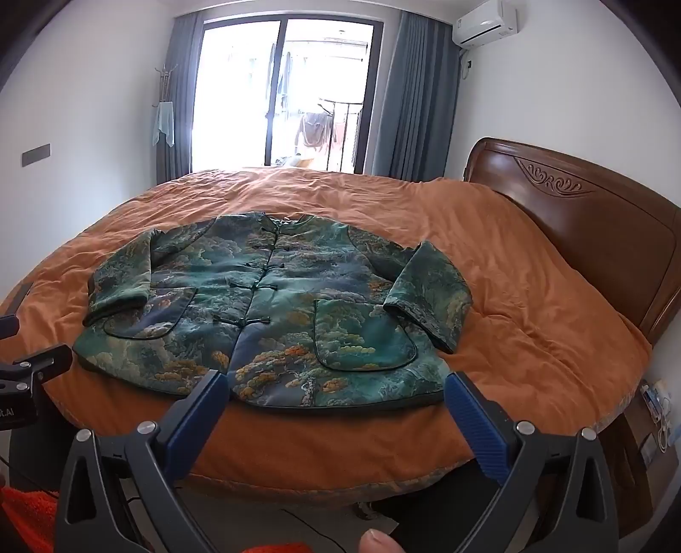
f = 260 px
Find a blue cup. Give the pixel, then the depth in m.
I can't spot any blue cup.

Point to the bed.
(x=532, y=305)

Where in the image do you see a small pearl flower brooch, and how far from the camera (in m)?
I'd need a view that shows the small pearl flower brooch, and this one doesn't.

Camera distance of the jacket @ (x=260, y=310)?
~0.414 m

